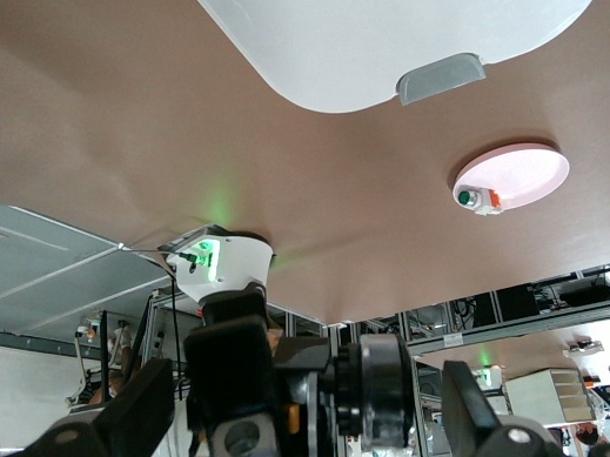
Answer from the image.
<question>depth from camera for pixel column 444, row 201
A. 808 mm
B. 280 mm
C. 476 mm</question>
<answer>A</answer>
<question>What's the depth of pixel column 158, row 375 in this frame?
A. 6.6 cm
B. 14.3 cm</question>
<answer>B</answer>
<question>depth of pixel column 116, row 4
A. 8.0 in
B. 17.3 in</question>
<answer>B</answer>
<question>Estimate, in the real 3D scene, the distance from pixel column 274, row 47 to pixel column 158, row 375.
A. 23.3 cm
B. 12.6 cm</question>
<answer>A</answer>
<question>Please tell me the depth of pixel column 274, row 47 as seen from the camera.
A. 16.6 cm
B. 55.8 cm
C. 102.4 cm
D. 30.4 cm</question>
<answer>D</answer>
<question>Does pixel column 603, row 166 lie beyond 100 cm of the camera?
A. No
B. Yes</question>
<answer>A</answer>
